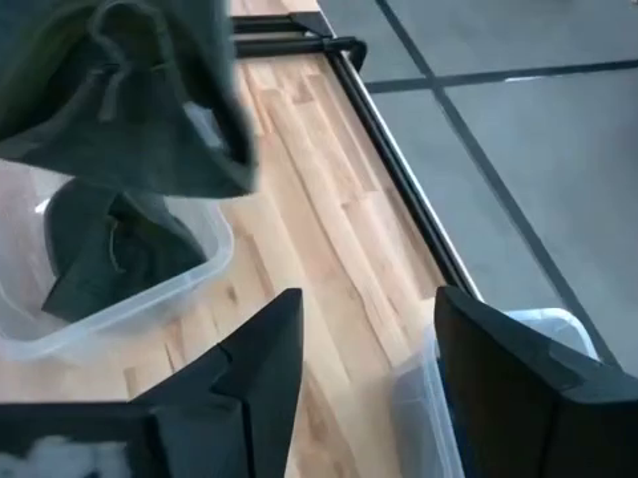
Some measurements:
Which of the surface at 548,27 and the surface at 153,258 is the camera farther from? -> surface at 548,27
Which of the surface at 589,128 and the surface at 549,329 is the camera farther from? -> surface at 589,128
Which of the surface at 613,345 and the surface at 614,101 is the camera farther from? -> surface at 614,101
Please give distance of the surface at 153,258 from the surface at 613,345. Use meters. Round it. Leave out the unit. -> 1.8
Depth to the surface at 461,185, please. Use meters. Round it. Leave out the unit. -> 1.8
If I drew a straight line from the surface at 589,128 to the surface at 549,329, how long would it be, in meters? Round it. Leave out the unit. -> 2.2
